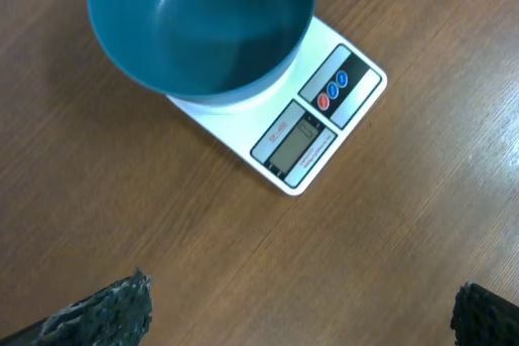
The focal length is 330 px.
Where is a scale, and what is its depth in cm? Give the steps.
Position in the image: (285, 127)
Endpoints: (232, 149), (330, 27)
Apparent span = √((330 - 232)² + (149 - 27)²) = 156 px
Physical span ≈ 15.3 cm
Distance = focal length × physical span / apparent span = 330 × 15.3 / 156 = 32.4 cm
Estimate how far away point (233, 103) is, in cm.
28.6
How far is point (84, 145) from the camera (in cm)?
32.8
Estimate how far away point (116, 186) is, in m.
0.324
